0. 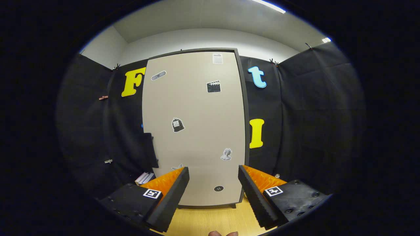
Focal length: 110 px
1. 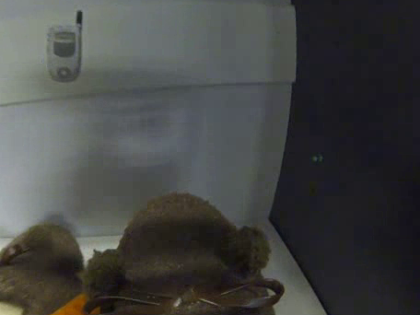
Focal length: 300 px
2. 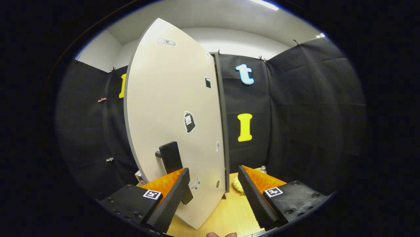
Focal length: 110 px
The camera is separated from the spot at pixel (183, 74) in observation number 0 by 297 millimetres.
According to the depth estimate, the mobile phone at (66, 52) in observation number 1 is 152 millimetres from the camera.
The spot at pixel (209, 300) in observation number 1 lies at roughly 102 millimetres from the camera.
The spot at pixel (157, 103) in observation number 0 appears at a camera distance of 299 millimetres.
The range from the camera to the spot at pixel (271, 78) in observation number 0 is 1018 millimetres.
